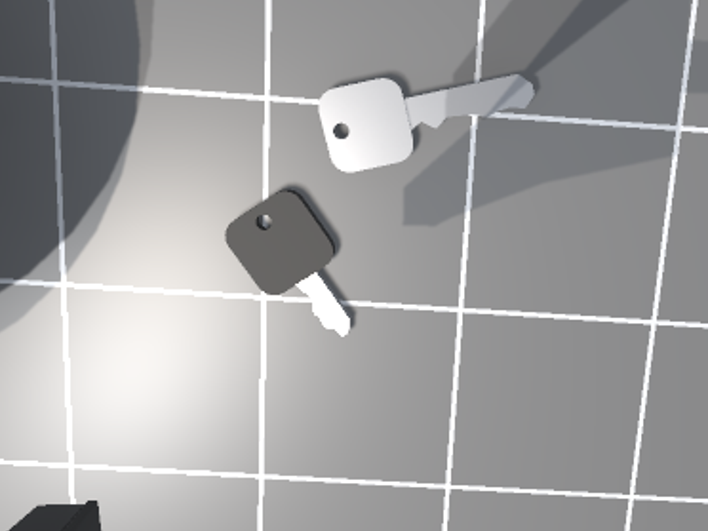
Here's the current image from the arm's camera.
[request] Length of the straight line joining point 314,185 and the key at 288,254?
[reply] about 19 millimetres
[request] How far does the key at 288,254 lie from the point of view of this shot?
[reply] about 212 millimetres
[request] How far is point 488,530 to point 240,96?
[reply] about 136 millimetres
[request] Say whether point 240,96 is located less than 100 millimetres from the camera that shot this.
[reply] no
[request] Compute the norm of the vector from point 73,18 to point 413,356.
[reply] about 119 millimetres
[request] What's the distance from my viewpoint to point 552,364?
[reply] about 214 millimetres
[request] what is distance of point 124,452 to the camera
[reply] about 236 millimetres
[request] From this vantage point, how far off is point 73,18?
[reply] about 207 millimetres
